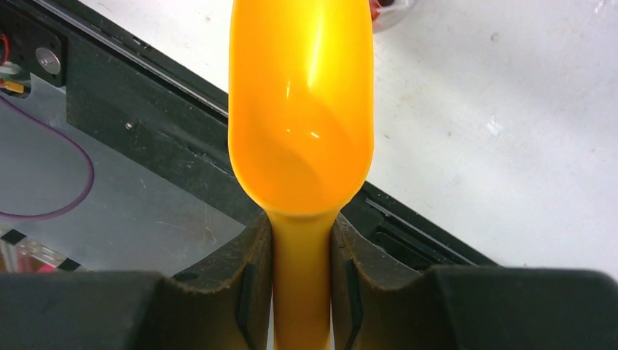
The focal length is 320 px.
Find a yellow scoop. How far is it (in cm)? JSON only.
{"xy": [301, 40], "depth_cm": 12.0}
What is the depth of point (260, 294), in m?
0.094
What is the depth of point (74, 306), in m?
0.031
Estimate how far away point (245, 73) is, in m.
0.122
